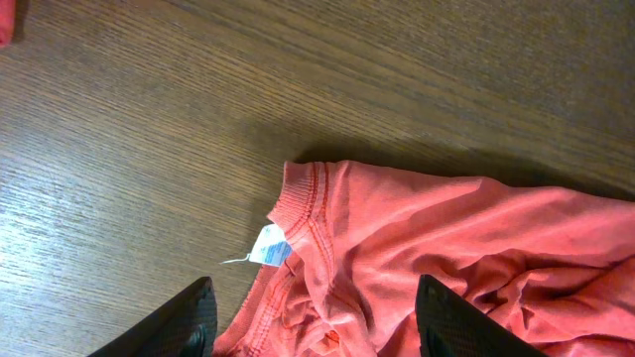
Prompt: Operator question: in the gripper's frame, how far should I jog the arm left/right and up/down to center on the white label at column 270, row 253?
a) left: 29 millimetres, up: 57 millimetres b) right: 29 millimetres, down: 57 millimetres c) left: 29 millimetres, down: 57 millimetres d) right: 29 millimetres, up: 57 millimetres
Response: c)

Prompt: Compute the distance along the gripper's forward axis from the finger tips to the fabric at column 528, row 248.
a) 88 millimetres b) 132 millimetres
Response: a)

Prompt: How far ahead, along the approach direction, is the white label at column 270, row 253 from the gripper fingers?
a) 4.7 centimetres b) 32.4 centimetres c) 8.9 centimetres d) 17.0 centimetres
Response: c)

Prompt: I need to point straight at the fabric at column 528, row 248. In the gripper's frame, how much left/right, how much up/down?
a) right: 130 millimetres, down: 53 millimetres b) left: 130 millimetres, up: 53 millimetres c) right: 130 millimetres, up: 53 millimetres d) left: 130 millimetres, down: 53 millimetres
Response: a)

